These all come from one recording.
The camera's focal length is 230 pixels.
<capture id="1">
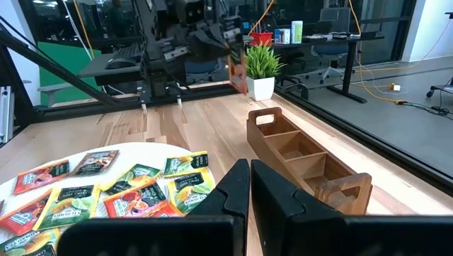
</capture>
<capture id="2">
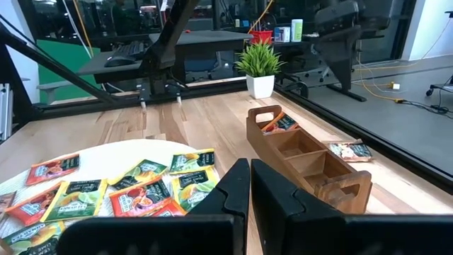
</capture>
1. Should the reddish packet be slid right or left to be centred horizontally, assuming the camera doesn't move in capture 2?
Right
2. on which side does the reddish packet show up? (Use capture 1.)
Left
